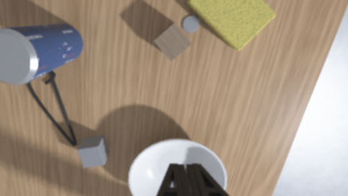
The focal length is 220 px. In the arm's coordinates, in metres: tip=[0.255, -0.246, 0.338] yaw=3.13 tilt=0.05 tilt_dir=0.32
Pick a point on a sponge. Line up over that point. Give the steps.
Sponge: at (231, 6)
Spot straight below the gripper: (167, 55)
Error right in the image: about 0.072 m
Error up in the image: about 0.065 m
Image right, in the arm's axes = (cos(yaw), sin(yaw)) = (cos(3.13), sin(3.13)) = (-1.000, 0.012)
Image up, in the arm's axes = (-sin(yaw), cos(yaw)) = (-0.012, -1.000)
Move = error right * image right + error up * image up = 0.072 * (-1.000, 0.012) + 0.065 * (-0.012, -1.000) = (-0.073, -0.064) m
Goal = tip + move = (0.255, -0.246) + (-0.073, -0.064) = (0.182, -0.310) m
Length of the move = sqrt((-0.073)^2 + (-0.064)^2) = 0.097 m
Lined up before the move (within 0.02 m)? 0.097 >= 0.02, so no
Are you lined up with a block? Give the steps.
Block: at (172, 41)
Spot straight below the gripper: (167, 55)
Error right in the image: about 0.005 m
Error up in the image: about 0.025 m
Image right, in the arm's axes = (cos(yaw), sin(yaw)) = (cos(3.13), sin(3.13)) = (-1.000, 0.012)
Image up, in the arm's axes = (-sin(yaw), cos(yaw)) = (-0.012, -1.000)
Move = error right * image right + error up * image up = 0.005 * (-1.000, 0.012) + 0.025 * (-0.012, -1.000) = (-0.005, -0.025) m
Goal = tip + move = (0.255, -0.246) + (-0.005, -0.025) = (0.250, -0.271) m
Length of the move = sqrt((-0.005)^2 + (-0.025)^2) = 0.025 m
Lined up (within 0.02 m)? 0.025 >= 0.02, so no
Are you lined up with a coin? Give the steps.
Coin: at (190, 24)
Spot straight below the gripper: (167, 55)
Error right in the image: about 0.030 m
Error up in the image: about 0.043 m
Image right, in the arm's axes = (cos(yaw), sin(yaw)) = (cos(3.13), sin(3.13)) = (-1.000, 0.012)
Image up, in the arm's axes = (-sin(yaw), cos(yaw)) = (-0.012, -1.000)
Move = error right * image right + error up * image up = 0.030 * (-1.000, 0.012) + 0.043 * (-0.012, -1.000) = (-0.031, -0.043) m
Goal = tip + move = (0.255, -0.246) + (-0.031, -0.043) = (0.224, -0.289) m
Length of the move = sqrt((-0.031)^2 + (-0.043)^2) = 0.053 m
Lined up (within 0.02 m)? 0.053 >= 0.02, so no
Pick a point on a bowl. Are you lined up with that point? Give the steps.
Bowl: at (158, 161)
Spot straight below the gripper: (167, 55)
Error right in the image: about -0.011 m
Error up in the image: about -0.182 m
Image right, in the arm's axes = (cos(yaw), sin(yaw)) = (cos(3.13), sin(3.13)) = (-1.000, 0.012)
Image up, in the arm's axes = (-sin(yaw), cos(yaw)) = (-0.012, -1.000)
Move = error right * image right + error up * image up = -0.011 * (-1.000, 0.012) + (-0.182) * (-0.012, -1.000) = (0.013, 0.182) m
Goal = tip + move = (0.255, -0.246) + (0.013, 0.182) = (0.268, -0.064) m
Length of the move = sqrt(0.013^2 + 0.182^2) = 0.182 m
Lined up (within 0.02 m)? 0.182 >= 0.02, so no
